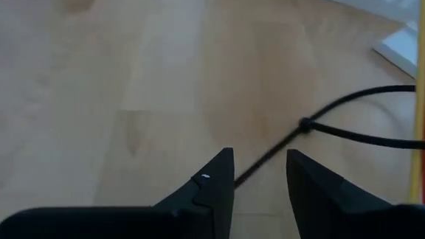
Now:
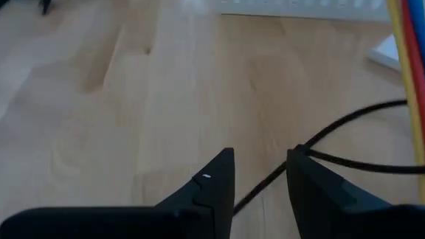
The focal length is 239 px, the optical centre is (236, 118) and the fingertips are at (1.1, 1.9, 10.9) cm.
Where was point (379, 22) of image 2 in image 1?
[387, 18]
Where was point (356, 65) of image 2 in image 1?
[360, 54]
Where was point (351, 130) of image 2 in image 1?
[351, 108]
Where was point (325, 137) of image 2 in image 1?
[328, 113]
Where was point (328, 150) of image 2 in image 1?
[330, 123]
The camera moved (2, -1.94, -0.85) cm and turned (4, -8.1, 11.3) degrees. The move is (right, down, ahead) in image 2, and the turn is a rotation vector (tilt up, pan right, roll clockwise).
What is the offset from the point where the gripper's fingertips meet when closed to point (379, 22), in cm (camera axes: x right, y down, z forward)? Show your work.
In image 1: (387, 18)
Lens distortion: small
Without the rotation = (387, 18) rotated by (-4, 8.1, -11.3) degrees = (409, -4)
Disparity in x = 409 - 379 = 30 px
Pixels from centre = 409 - 236 = 173 px
Depth = (focal length * move right - pixels from centre * move ahead) / disparity = (239 * 2 - 173 * (-0.85)) / 30 = (478 - (-147.05)) / 30 = 625.05 / 30 = 20.8 cm
Right of the camera ≈ 12.6 cm
Down from the camera ≈ -8.5 cm
From the fingertips = (right, down, depth) - fingertips = (12.6, -8.5, 20.8) - (1.1, 1.9, 10.9) = (11.5, -10.4, 9.9) cm
If I closed now, would that point be between the fingertips? no
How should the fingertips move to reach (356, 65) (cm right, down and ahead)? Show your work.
In image 1: (360, 54)
Lens distortion: small
Without the rotation = (360, 54) rotated by (-4, 8.1, -11.3) degrees = (388, 39)
Disparity in x = 388 - 356 = 32 px
Pixels from centre = 388 - 236 = 152 px
Depth = (focal length * move right - pixels from centre * move ahead) / disparity = (239 * 2 - 152 * (-0.85)) / 32 = (478 - (-129.2)) / 32 = 607.2 / 32 = 19.0 cm
Right of the camera = (x - centre x) * depth / focal length = (356 - 236) * 19.0 / 239 = 9.5 cm
Down from the camera = (y - centre y) * depth / focal length = (65 - 118) * 19.0 / 239 = -4.2 cm
From the fingertips = (right, down, depth) - fingertips = (9.5, -4.2, 19.0) - (1.1, 1.9, 10.9) = (8.4, -6.1, 8.1) cm
If I closed now, would that point be between the fingertips? no
